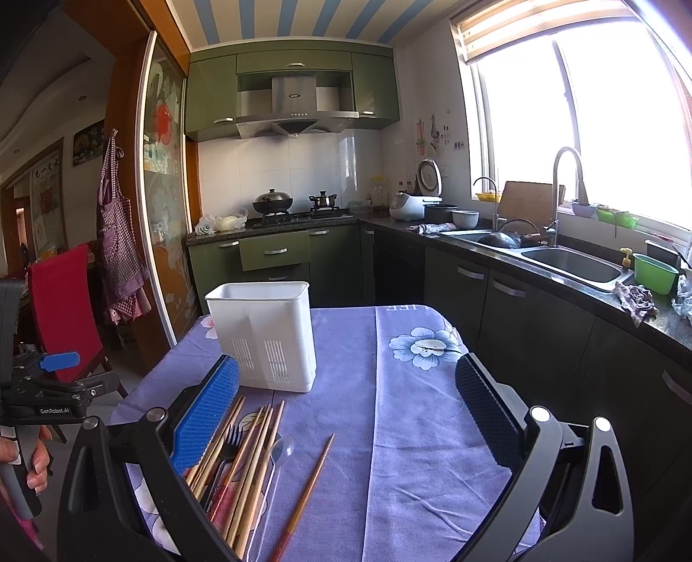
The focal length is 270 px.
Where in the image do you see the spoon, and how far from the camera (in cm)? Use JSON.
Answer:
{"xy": [277, 458], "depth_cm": 26.2}

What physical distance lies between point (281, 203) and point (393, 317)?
5.325ft

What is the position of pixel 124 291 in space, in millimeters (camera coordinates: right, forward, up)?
(-1143, 1041, -29)

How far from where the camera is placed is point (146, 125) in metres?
0.972

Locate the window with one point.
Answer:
(606, 130)

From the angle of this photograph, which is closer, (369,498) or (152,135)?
(369,498)

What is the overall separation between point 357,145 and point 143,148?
74.81 inches

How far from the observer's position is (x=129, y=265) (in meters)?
1.045

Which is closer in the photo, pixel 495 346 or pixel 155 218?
pixel 495 346

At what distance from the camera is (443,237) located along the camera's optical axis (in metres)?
1.045

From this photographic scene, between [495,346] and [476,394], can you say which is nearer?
[476,394]

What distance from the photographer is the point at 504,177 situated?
4.343 feet

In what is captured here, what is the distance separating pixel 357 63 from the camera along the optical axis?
1.677 m

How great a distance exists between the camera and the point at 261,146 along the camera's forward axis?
2080mm

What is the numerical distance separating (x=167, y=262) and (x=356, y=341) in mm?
1389

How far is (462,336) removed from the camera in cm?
96.0

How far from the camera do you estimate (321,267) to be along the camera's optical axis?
6.477 ft

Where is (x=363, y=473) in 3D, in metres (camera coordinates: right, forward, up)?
(0.021, 0.241, -0.207)

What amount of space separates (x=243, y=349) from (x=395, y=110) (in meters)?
2.300
